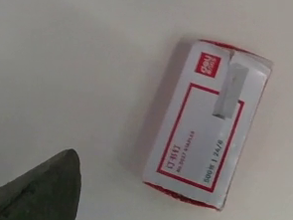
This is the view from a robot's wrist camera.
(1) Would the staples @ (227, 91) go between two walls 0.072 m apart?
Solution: yes
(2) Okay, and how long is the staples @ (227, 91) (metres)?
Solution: 0.073
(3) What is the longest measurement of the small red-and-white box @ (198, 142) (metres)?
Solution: 0.073
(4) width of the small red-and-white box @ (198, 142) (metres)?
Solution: 0.037
